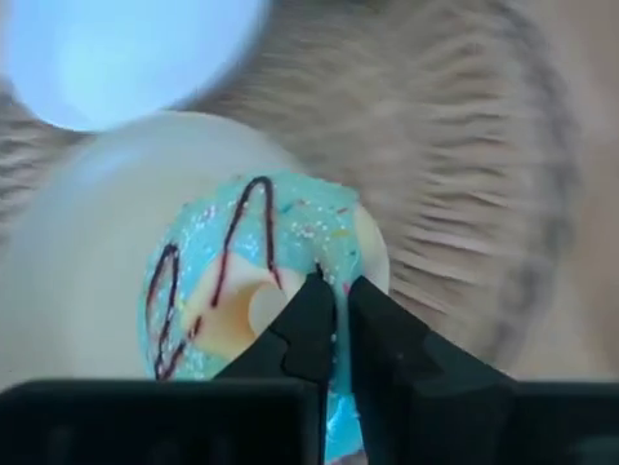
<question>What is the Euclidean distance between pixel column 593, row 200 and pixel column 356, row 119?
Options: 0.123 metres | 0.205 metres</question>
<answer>0.123 metres</answer>
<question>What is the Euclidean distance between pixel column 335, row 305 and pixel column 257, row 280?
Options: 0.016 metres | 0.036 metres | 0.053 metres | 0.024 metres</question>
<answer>0.036 metres</answer>
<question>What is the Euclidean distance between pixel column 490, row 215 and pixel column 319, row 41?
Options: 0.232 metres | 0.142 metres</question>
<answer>0.142 metres</answer>
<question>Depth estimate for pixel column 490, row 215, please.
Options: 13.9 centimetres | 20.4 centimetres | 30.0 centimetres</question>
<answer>20.4 centimetres</answer>
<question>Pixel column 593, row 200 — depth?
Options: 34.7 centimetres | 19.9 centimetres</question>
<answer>19.9 centimetres</answer>
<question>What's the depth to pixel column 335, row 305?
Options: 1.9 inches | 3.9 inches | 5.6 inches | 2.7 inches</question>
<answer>3.9 inches</answer>
